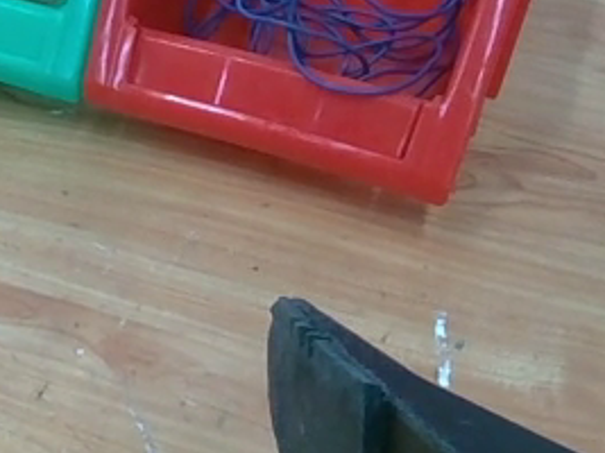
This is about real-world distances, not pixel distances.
The distance separating pixel (186, 91) and pixel (257, 275) is roughly six centimetres.
Of the pair pixel (270, 28) and pixel (359, 130), the one farther out is pixel (270, 28).
The image puts pixel (186, 91) at a depth of thirty-one centimetres.
Judging by eye, pixel (257, 275) is thirty-one centimetres from the camera.
Pixel (293, 250) is at a depth of thirty-two centimetres.
The camera sees pixel (200, 277) at a depth of thirty-one centimetres.
A straight line from pixel (200, 277) to pixel (359, 130) would be seven centimetres long.
The scene depth at pixel (597, 395) is twenty-nine centimetres.
